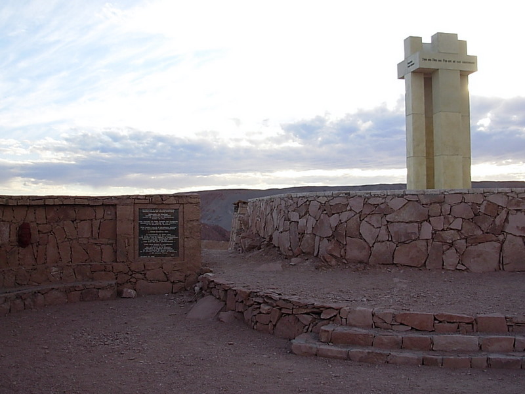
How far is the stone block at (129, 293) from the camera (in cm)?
895.3
